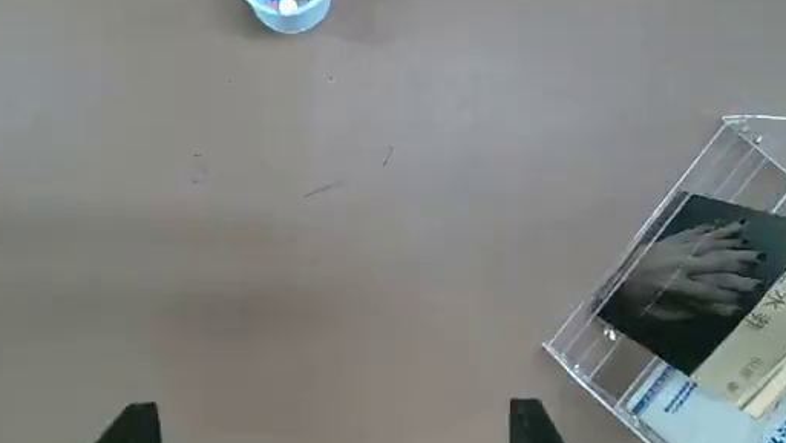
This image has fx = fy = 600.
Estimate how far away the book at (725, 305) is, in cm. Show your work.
True size ≈ 16.0 cm
Endpoints: (681, 371), (785, 218)
Size in the image = √((785 − 681)² + (371 − 218)²) = 185 px
Depth = focal length × true size ÷ size in the image = 600 × 16.0 ÷ 185 = 51.9 cm
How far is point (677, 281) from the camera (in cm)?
55.6
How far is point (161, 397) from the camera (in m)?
0.623
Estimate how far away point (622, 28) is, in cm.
61.4
